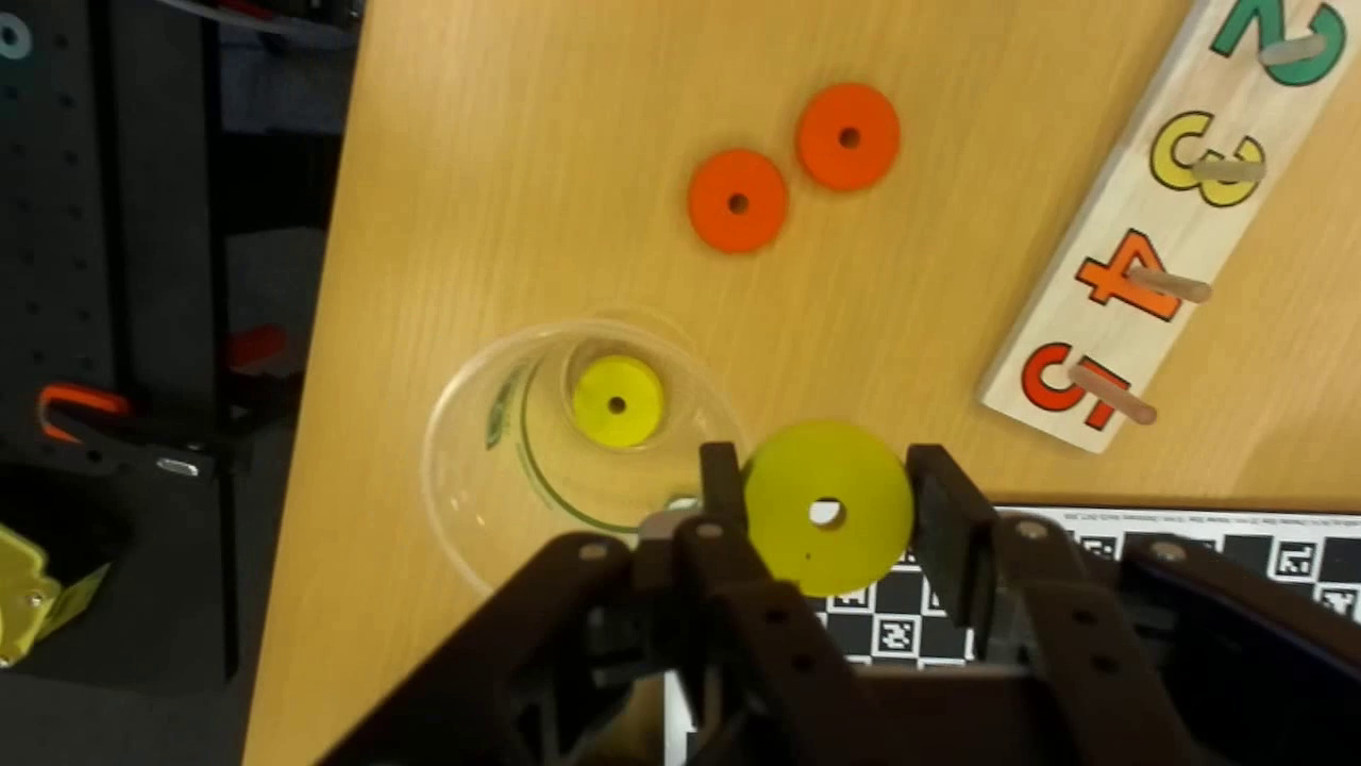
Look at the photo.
Q: To get the numbered peg board at (1230, 107) to the yellow coin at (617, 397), which way does it have to go in the frame: down or up?
A: down
Q: The yellow coin stays put; if you carried the numbered peg board at (1230, 107) there, would you move it right or left across the image?
A: left
Q: Which horizontal direction in the frame leads the orange disc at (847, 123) to the yellow coin?
A: left
Q: In the image, to move the yellow coin to the orange disc, is the direction down or up?
A: up
Q: Is the orange disc too wide to fit between gripper fingers that open to 2.5 cm? Return a boolean.
A: true
Q: For grasp planning: is the width of the yellow coin more than 6.9 cm? Return a boolean.
A: false
